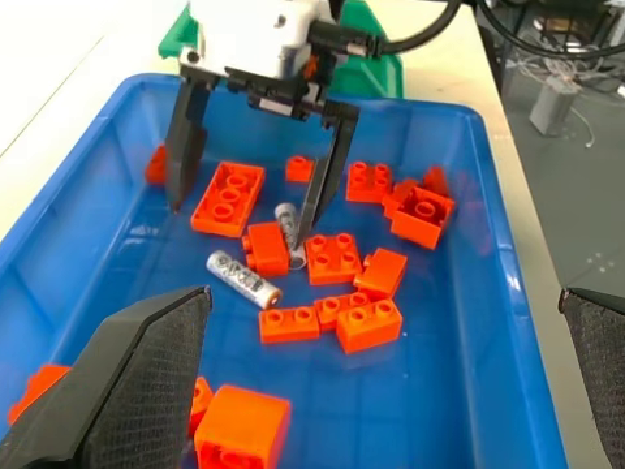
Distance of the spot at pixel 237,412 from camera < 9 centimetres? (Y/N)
N
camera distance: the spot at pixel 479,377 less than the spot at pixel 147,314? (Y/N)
N
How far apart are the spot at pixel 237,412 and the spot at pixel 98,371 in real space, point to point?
15.2 centimetres
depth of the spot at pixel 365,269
28.6 centimetres
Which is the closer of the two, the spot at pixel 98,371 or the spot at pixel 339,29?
the spot at pixel 98,371
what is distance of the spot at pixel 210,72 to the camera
24.5 centimetres
